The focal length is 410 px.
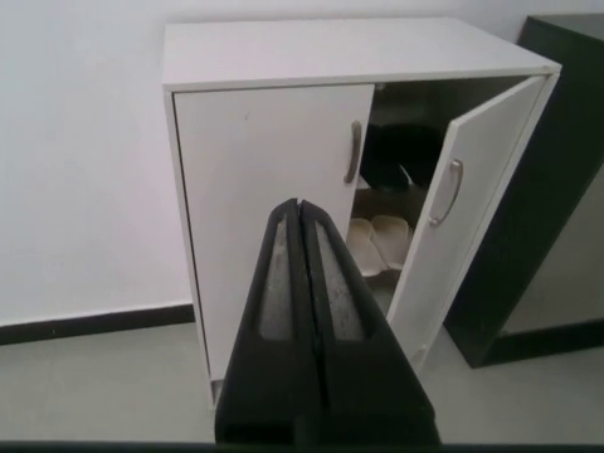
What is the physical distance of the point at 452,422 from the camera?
1.137 metres

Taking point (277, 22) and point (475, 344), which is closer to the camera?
point (277, 22)

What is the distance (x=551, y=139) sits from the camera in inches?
35.29

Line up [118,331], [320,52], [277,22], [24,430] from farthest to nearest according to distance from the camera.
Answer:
[118,331] > [24,430] > [277,22] > [320,52]

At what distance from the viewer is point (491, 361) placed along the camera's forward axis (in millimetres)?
1246

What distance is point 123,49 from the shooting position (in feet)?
2.462

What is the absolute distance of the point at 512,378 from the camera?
1246 mm

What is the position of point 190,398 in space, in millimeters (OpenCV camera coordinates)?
(-299, 457, 1066)

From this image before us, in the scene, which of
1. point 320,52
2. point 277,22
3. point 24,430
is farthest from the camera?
point 24,430

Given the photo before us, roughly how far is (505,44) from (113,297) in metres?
1.073

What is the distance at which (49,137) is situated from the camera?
2.643ft

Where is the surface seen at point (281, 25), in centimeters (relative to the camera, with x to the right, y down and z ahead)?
(-4.0, -36.2, 74.6)

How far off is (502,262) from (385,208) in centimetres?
31.5

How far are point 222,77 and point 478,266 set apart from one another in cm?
90.8

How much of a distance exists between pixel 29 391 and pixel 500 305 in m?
1.250

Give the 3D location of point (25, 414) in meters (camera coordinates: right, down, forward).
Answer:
(-0.708, 0.482, 0.983)

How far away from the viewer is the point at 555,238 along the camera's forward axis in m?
0.914

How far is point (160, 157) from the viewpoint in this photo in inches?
35.07

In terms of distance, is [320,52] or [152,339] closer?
[320,52]

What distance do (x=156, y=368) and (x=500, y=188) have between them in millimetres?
950

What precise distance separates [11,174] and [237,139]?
0.590 meters

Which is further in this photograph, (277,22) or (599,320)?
(599,320)

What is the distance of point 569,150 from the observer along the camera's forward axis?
86.1 cm
